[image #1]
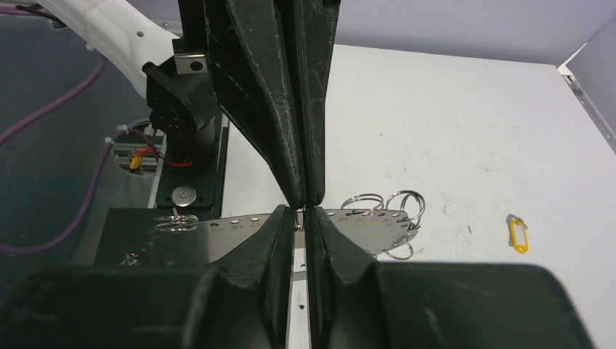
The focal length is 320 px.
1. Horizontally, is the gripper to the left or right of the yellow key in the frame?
left
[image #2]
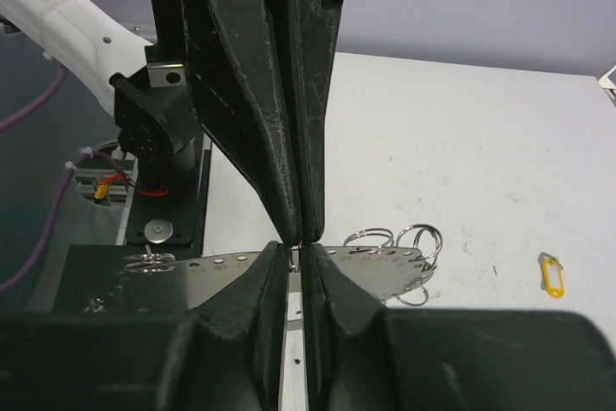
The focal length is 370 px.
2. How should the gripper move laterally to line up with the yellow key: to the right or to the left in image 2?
right
